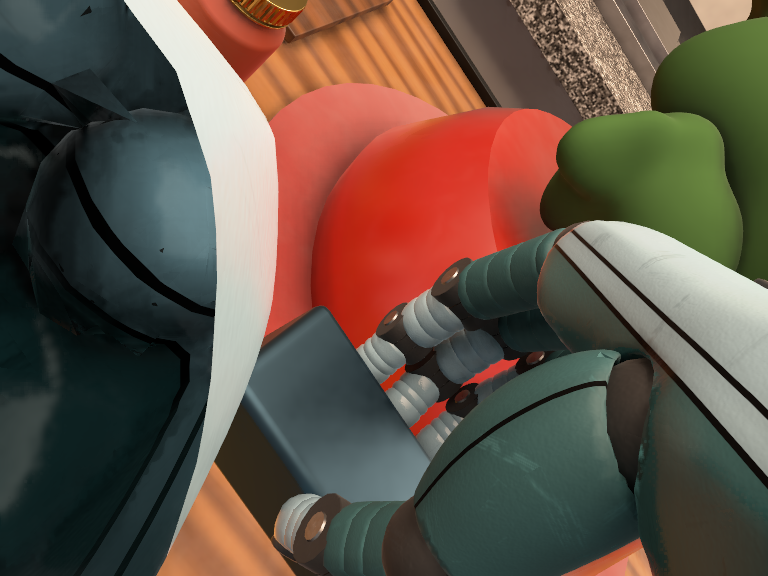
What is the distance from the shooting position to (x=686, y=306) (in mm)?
79

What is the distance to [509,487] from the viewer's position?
3.13 inches

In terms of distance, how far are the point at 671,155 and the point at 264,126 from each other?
393 millimetres

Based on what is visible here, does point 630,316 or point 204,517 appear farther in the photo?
point 204,517

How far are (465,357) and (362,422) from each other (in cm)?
3.2

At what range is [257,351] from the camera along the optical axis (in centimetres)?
2.9

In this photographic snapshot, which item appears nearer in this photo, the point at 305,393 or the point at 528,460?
the point at 528,460

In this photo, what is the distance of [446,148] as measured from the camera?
48.1 cm

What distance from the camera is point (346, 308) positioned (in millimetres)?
448

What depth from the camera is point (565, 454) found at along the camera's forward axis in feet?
0.25

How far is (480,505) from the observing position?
0.269 ft

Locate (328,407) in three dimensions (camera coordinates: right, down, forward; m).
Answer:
(-0.013, 0.029, 0.149)

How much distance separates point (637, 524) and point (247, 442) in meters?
0.09

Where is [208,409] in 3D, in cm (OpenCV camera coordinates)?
(-0.5, 0.4, 1.9)

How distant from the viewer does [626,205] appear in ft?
1.26

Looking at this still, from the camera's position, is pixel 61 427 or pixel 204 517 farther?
pixel 204 517

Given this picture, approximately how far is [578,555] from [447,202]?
1.238ft

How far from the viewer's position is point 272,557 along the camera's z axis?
1.311 ft

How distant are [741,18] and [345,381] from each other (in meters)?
2.37

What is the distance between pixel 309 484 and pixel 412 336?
4.4 cm

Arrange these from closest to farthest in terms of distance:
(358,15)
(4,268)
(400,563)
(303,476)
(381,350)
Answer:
1. (4,268)
2. (400,563)
3. (303,476)
4. (381,350)
5. (358,15)

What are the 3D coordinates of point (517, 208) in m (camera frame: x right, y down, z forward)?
(0.100, -0.059, 0.464)

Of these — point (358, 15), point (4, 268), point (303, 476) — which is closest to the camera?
point (4, 268)
